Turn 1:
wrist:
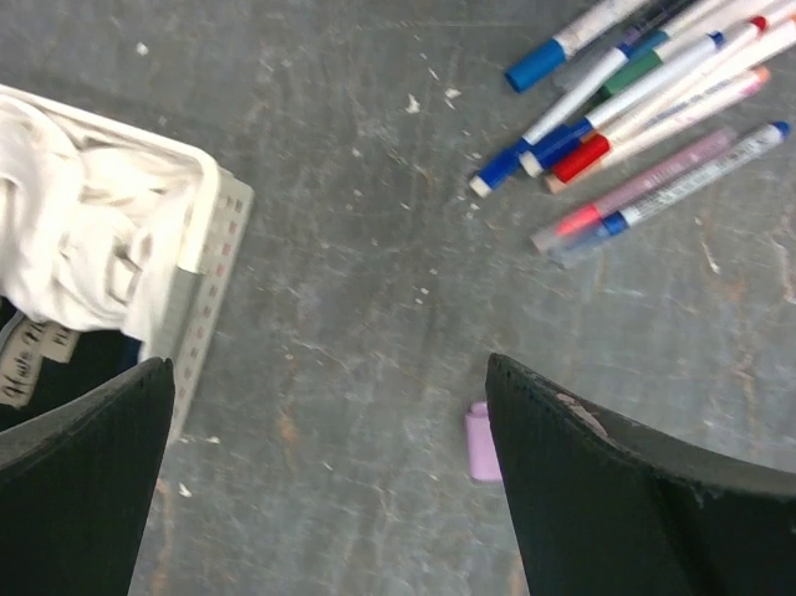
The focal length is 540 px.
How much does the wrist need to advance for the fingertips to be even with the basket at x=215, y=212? 159 mm
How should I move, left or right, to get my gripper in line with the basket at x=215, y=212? left
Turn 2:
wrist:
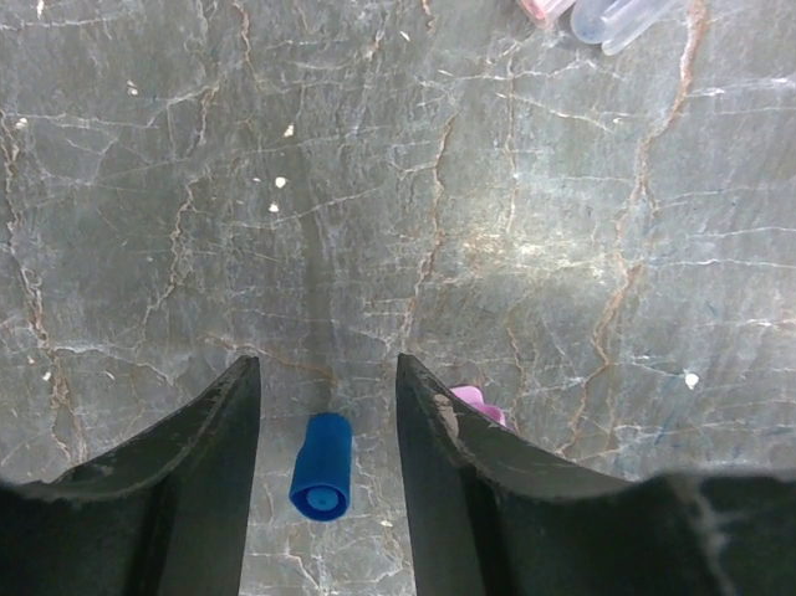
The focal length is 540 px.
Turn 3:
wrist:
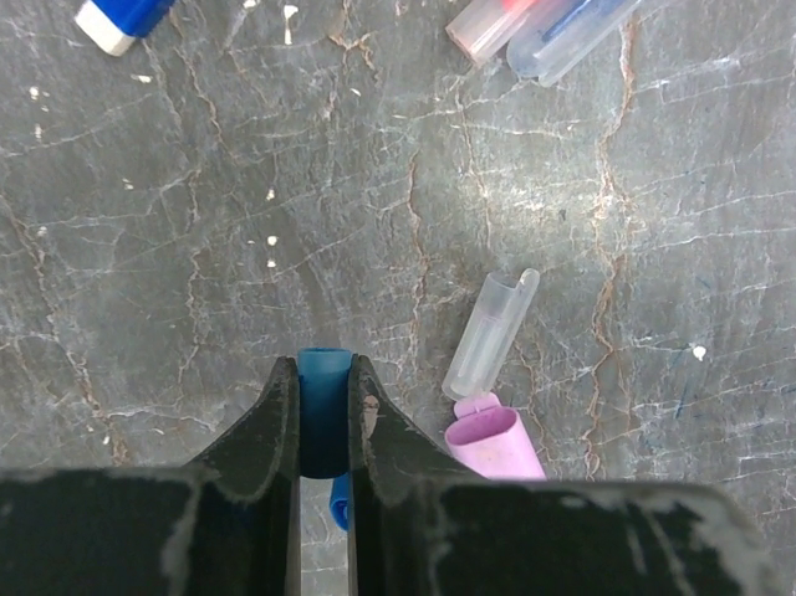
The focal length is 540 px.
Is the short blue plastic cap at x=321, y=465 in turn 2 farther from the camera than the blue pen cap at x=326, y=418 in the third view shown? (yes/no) yes
